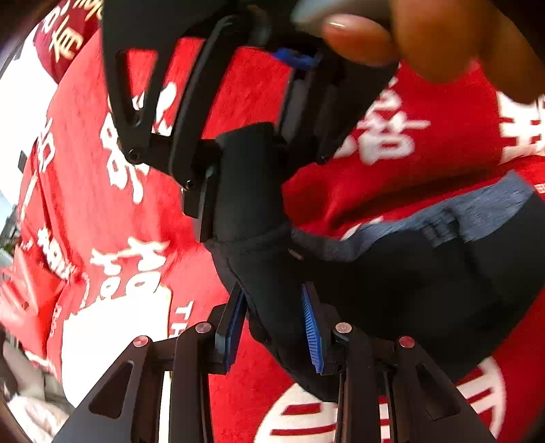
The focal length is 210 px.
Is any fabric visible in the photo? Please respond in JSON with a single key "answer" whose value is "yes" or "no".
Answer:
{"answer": "yes"}
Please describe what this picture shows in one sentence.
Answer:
The picture shows black gripper fingers around a raised fold of dark fabric, which lies on red cloth bearing pale character-like markings, with part of a person's hand visible at the top.
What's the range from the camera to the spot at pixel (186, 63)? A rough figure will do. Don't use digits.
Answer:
Eight inches
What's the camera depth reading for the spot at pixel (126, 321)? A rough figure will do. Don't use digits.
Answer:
Twelve inches
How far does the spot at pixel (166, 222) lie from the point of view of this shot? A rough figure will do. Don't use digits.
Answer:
Thirteen inches
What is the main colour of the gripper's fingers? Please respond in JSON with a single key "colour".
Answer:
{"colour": "black"}
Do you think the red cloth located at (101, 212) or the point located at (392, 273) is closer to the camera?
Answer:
The point located at (392, 273)
